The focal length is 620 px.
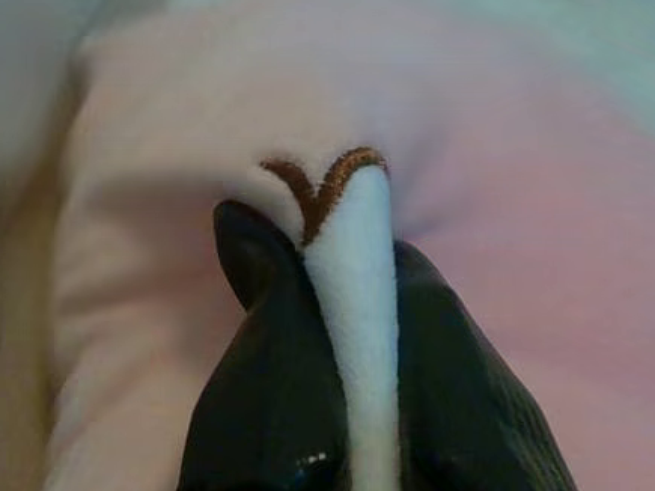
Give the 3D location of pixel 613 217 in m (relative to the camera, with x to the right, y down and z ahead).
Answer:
(0.068, -0.007, 0.151)

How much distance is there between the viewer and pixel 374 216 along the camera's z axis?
0.259 ft

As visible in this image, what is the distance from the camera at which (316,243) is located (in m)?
0.076

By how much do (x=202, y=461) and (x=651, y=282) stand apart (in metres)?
0.116

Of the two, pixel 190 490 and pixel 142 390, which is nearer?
pixel 190 490

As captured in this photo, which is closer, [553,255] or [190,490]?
[190,490]

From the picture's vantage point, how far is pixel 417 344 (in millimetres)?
69

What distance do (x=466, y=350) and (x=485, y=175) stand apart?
0.087m

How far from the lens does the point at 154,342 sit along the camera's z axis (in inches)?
5.32

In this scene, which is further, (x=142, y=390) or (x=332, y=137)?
(x=142, y=390)

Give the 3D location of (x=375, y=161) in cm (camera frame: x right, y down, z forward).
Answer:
(0.7, -1.1, 8.6)

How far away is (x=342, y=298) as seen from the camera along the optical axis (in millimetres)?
71

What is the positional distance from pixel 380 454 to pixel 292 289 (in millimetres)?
20

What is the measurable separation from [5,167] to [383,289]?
20.5cm

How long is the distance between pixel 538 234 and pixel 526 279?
0.014 metres

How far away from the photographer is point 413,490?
0.063 metres

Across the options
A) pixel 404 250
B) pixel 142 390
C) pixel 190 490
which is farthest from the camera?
pixel 142 390

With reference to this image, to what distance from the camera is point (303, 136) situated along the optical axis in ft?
0.305

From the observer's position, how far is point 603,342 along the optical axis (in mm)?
126

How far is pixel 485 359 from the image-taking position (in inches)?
2.74

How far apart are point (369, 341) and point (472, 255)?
0.228 ft

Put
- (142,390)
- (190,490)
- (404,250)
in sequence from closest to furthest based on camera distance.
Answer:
(190,490)
(404,250)
(142,390)

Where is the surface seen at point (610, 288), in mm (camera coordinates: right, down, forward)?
(60, 9, 136)
